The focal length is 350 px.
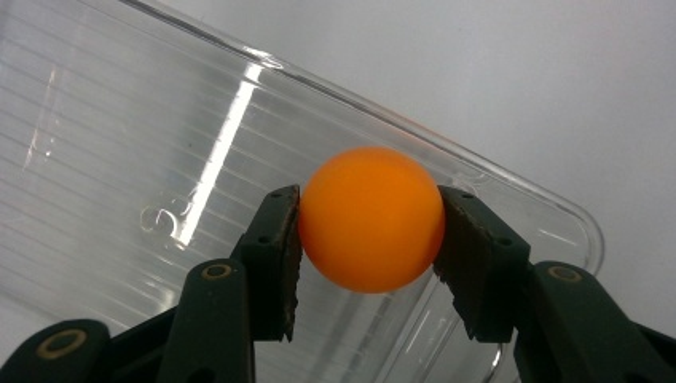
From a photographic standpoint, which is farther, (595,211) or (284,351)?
(284,351)

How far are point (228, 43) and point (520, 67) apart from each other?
128mm

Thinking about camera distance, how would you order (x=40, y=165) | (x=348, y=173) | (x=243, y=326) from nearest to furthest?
(x=243, y=326)
(x=348, y=173)
(x=40, y=165)

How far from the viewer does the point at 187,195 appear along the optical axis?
165mm

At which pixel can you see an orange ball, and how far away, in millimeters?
(370, 219), 78 millimeters

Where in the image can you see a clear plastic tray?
[120, 120]

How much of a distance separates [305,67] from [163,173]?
0.083 metres

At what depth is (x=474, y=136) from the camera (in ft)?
0.498

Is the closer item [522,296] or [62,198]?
[522,296]

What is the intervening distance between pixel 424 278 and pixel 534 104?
0.091 meters

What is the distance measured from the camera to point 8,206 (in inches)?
6.88

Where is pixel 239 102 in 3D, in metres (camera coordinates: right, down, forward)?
(-0.044, -0.040, 0.156)

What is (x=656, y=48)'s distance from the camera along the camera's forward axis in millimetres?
141

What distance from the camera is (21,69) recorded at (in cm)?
16.3

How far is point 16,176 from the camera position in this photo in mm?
172

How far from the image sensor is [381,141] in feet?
0.508

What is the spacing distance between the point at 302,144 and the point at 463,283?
99 millimetres

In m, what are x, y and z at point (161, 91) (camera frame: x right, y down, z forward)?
(-0.081, -0.046, 0.159)

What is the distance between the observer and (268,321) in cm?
7.4
